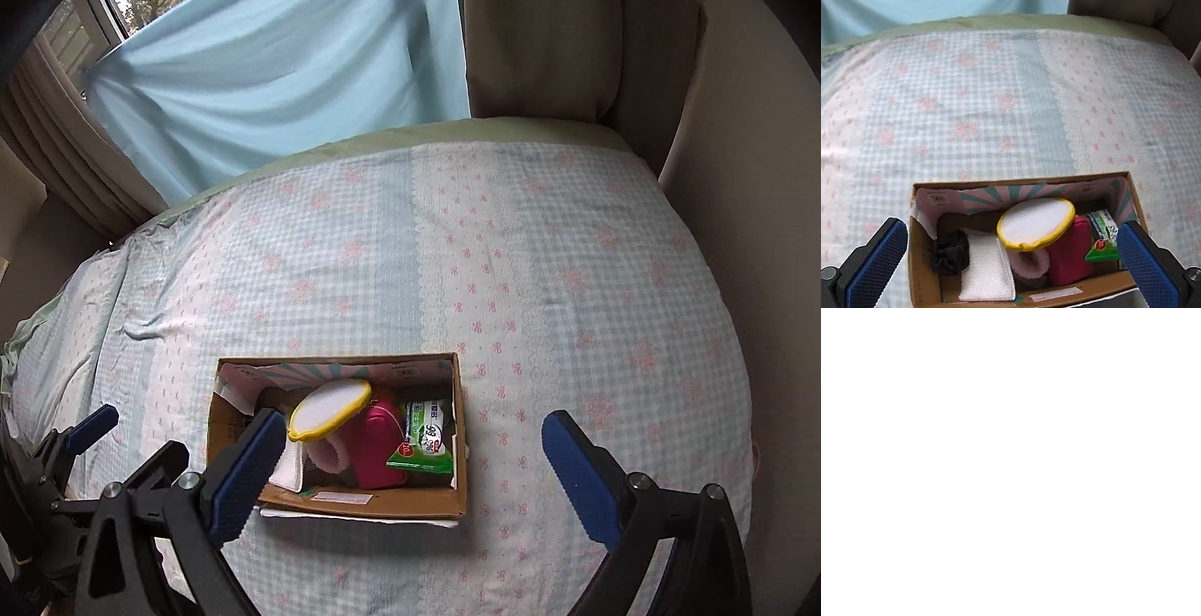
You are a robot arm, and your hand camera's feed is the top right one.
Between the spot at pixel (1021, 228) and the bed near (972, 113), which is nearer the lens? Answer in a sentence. That's the spot at pixel (1021, 228).
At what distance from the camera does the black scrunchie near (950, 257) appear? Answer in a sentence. The camera is 32.1 centimeters from the black scrunchie near (950, 257).
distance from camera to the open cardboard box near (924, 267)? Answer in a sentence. The camera is 30.0 centimeters from the open cardboard box near (924, 267).
